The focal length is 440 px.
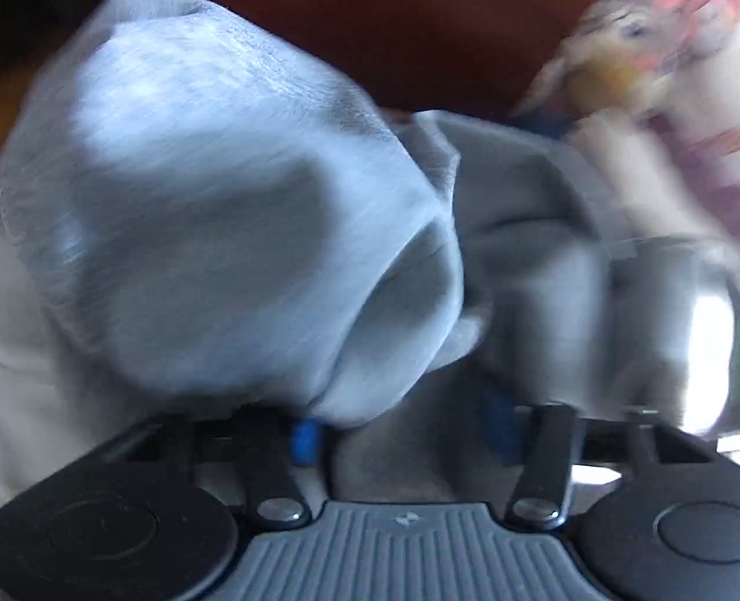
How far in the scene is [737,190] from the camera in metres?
0.483

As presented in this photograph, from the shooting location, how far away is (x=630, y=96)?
489 mm

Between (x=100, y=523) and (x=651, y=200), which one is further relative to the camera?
(x=651, y=200)

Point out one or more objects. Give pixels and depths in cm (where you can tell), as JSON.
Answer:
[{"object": "plush toy", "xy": [621, 51], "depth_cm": 48.4}, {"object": "crumpled grey sweat garment", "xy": [213, 202]}, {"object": "red-brown wooden dresser", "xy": [399, 27], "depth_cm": 30.1}]

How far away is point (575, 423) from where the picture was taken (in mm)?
85

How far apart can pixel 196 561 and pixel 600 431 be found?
83 millimetres

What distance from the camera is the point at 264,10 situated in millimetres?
256

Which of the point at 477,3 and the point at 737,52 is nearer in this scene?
the point at 477,3

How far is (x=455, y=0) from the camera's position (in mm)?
288

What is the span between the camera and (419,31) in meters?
0.308

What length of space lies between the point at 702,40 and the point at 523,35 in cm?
45.1

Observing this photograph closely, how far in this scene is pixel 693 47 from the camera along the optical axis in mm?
472

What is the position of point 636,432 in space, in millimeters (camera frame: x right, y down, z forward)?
(57, 29, 79)

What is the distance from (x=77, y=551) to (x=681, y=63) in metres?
0.822

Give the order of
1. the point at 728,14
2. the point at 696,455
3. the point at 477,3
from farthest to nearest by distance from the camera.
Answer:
the point at 728,14 > the point at 477,3 > the point at 696,455

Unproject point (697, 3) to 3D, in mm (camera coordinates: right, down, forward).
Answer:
(517, -500, 436)

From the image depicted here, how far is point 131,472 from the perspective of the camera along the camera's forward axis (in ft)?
0.219

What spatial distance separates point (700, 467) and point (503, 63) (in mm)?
395
